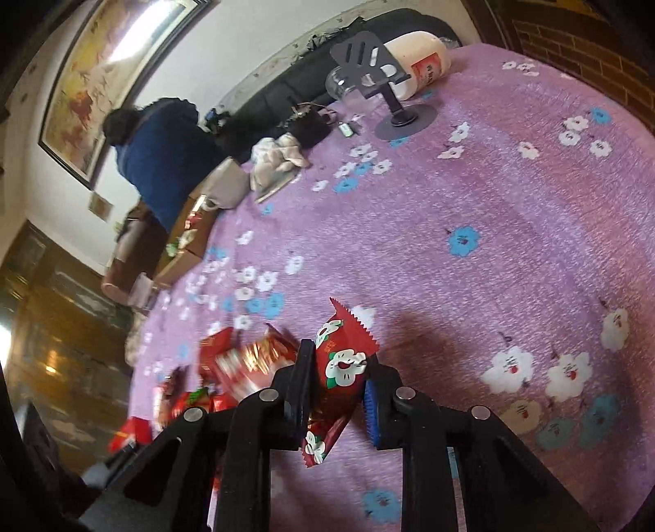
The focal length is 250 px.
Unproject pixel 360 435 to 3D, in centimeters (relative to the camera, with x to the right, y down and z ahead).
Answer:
(1.5, 8.6, 12.3)

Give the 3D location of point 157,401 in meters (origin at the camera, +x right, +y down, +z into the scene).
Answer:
(-0.225, 0.152, 0.236)

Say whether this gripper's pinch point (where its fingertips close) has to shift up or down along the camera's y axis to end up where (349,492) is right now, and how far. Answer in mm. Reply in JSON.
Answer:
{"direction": "down", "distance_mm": 84}

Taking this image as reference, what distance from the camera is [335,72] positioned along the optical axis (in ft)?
0.953

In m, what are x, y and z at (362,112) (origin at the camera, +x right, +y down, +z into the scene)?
(0.042, -0.253, 0.313)

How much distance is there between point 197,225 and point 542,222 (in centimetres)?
47.1

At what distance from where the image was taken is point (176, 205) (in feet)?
2.486

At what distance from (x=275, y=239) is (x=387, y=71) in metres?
0.228

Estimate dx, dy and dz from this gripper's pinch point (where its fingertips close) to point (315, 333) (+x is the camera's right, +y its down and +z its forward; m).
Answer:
(-0.015, 0.000, 0.049)

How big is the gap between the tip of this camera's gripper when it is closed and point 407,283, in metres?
0.062

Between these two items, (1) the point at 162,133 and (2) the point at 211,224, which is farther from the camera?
(1) the point at 162,133

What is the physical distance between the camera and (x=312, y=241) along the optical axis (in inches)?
9.04

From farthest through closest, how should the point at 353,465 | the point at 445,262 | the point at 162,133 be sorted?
the point at 162,133
the point at 445,262
the point at 353,465

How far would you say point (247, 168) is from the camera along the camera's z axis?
17.90 inches

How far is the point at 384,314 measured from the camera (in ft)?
0.504

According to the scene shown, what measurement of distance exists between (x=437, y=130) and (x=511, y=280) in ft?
0.578

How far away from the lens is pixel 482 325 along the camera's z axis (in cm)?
11.5

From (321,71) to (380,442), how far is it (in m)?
1.366

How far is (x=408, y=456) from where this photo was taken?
53 millimetres

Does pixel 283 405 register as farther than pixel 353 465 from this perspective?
No

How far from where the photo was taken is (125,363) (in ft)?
7.130

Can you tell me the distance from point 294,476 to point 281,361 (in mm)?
82

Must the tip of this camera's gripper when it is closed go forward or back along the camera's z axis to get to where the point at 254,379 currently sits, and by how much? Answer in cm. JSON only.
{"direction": "forward", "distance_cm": 3.7}

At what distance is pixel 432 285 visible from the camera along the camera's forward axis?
14.4cm

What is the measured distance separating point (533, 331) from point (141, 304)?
0.582m

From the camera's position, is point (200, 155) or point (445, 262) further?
point (200, 155)

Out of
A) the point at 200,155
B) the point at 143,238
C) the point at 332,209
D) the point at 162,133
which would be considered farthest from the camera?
the point at 143,238
